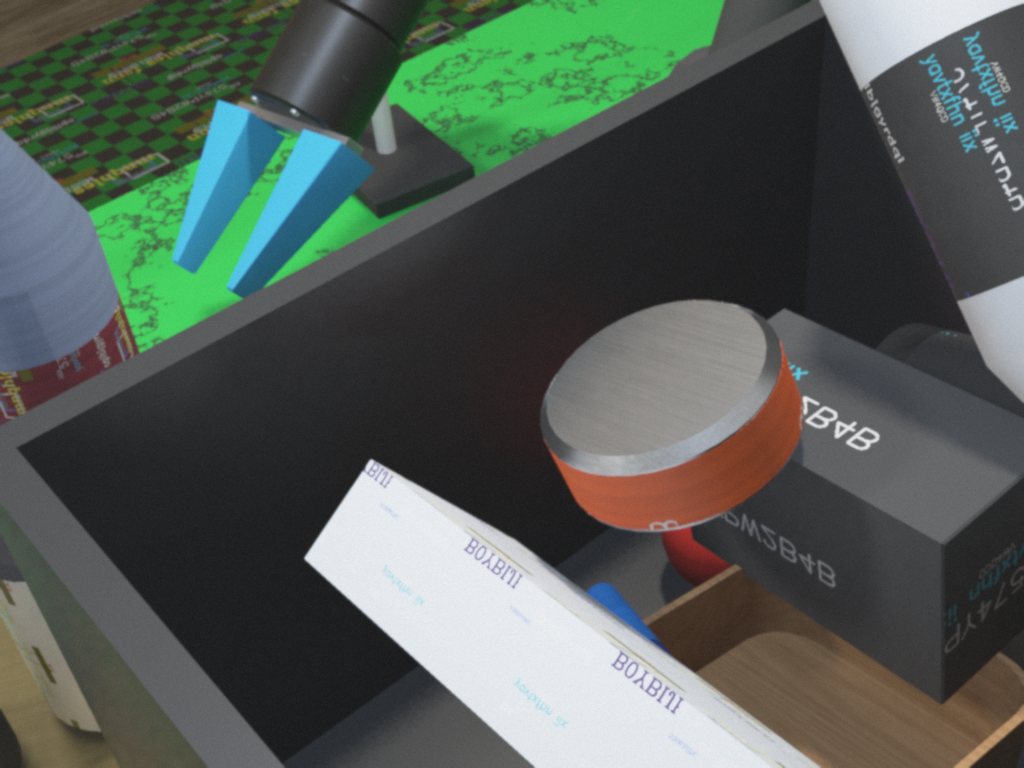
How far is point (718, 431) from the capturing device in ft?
1.329

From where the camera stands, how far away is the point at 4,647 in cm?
62.2

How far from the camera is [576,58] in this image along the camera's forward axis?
101.7cm

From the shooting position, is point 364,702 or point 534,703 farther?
point 364,702

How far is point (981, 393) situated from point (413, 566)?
0.226 metres

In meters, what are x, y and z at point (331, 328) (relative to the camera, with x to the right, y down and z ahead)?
(-0.063, -0.019, 0.458)

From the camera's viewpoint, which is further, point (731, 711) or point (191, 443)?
point (191, 443)

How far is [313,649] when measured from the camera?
1.754 ft

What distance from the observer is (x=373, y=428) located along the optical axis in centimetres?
49.6

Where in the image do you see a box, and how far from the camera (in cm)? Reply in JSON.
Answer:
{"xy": [889, 513], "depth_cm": 41.5}

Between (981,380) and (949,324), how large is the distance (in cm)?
11.3

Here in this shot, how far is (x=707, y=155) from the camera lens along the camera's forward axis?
0.553 meters

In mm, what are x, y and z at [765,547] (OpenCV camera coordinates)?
(94, 61, 489)

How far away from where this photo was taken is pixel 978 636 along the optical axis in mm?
444

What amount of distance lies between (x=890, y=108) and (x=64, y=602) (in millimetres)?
290

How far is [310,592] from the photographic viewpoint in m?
0.517

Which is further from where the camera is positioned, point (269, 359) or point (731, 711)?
point (269, 359)

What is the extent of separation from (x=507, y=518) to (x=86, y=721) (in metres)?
0.203
